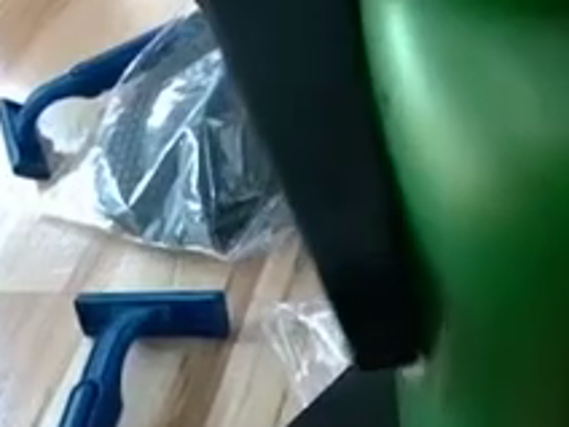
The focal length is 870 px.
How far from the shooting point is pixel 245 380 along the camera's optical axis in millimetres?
205

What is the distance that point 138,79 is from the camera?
26.4 centimetres

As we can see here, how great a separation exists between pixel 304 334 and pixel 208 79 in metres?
0.08

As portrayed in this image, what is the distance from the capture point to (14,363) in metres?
0.24

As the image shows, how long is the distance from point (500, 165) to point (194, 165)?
199 mm

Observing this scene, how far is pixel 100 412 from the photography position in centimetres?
19.9

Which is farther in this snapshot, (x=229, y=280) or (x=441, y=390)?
(x=229, y=280)

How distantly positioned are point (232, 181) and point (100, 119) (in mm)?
62

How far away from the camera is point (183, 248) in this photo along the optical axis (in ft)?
0.78

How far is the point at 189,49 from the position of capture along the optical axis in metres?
0.26

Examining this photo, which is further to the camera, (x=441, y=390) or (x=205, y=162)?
(x=205, y=162)

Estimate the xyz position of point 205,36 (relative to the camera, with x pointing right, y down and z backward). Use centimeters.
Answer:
(-2.2, -5.2, -26.2)

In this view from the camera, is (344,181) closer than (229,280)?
Yes

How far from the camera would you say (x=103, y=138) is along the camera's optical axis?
10.59 inches

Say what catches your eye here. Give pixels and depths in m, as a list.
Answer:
- blue razor [95,412]: 0.199 m

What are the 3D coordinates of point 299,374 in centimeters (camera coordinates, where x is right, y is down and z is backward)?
(0.4, 3.7, -20.0)

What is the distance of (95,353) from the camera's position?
0.688 feet
